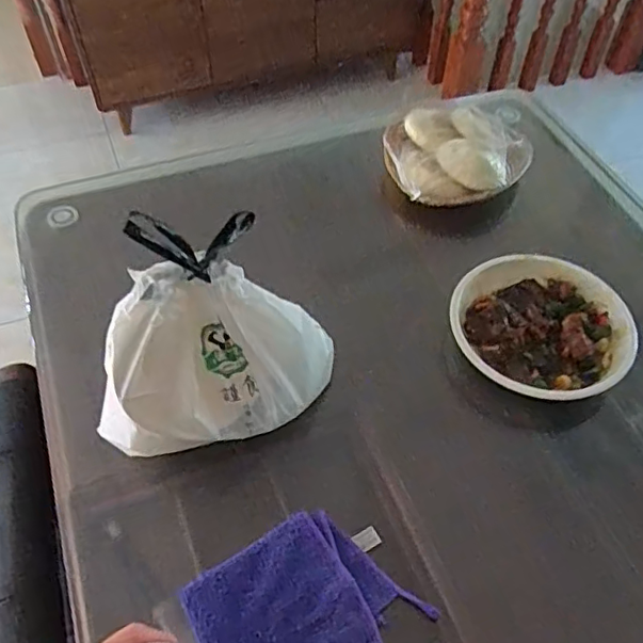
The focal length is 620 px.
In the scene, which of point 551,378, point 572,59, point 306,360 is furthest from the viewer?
point 572,59

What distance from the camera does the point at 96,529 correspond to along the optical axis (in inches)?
26.41

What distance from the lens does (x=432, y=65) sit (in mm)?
2258

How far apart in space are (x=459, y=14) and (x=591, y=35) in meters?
0.51

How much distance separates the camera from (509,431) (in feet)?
2.49

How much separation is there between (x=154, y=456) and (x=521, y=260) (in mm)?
511

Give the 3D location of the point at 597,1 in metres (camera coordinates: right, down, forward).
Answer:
(0.939, -1.077, 2.178)

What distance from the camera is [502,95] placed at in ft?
3.69

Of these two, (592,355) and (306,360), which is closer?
(306,360)

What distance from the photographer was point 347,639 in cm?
54.2

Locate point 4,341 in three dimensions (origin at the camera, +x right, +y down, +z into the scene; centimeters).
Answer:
(-86.7, 6.0, 171.8)

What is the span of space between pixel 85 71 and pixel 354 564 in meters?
2.31

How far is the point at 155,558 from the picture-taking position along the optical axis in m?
0.70

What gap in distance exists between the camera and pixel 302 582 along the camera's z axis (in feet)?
1.88

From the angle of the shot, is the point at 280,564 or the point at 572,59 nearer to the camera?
the point at 280,564

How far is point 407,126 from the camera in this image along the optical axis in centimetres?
93.7

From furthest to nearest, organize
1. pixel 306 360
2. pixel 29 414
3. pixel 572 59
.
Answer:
pixel 572 59
pixel 29 414
pixel 306 360

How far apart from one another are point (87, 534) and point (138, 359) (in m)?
0.24

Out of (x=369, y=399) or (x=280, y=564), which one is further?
(x=369, y=399)

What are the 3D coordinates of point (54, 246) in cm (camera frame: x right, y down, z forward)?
(-38.4, -10.5, 91.6)

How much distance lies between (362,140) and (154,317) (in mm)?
563

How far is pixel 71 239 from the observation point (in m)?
0.93

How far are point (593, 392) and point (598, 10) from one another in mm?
2007
